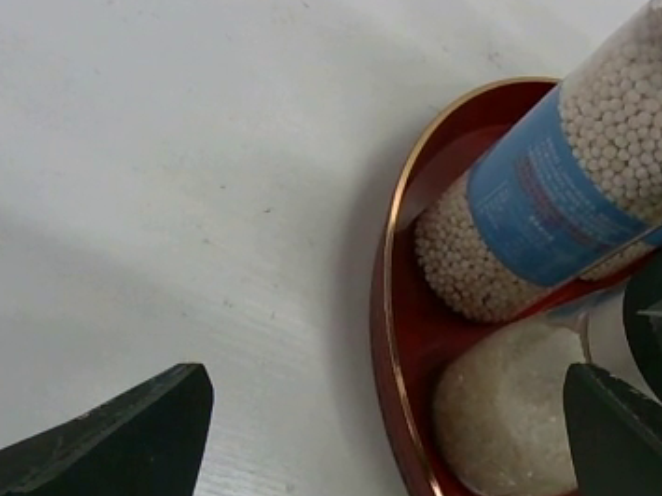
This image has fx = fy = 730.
Checking: how far is the blue-labelled cylinder near [571, 168] from the point at [358, 420]? Use a full sentence. In the real scene, the blue-labelled cylinder near [571, 168] and the point at [358, 420] are separated by 11.1 centimeters, point to point.
Checking: how far is the point at [0, 232] from the point at [360, 131]? Use a full sentence. In the real scene, the point at [0, 232] and the point at [360, 131] are separated by 15.0 centimeters, point to point.
Checking: how far is the point at [336, 196] from the point at [148, 310]? Use a full sentence. In the real scene, the point at [336, 196] and the point at [148, 310] are separated by 9.3 centimeters, point to point.
Checking: how far is the point at [146, 165] from the point at [401, 12]? Use a full sentence. In the real scene, the point at [146, 165] and the point at [401, 12] are separated by 17.2 centimeters, point to point.
i need the depth for the blue-labelled cylinder near [571, 168]
Use a full sentence. The blue-labelled cylinder near [571, 168] lies at roughly 22.1 centimeters from the camera.
Is the point at [0, 232] farther from the camera than the point at [336, 196]? Return a boolean. False
Depth-wise, the point at [360, 131] or the point at [148, 310]: which comes first? Use a full sentence. Between the point at [360, 131] and the point at [148, 310], the one that comes first in depth is the point at [148, 310].
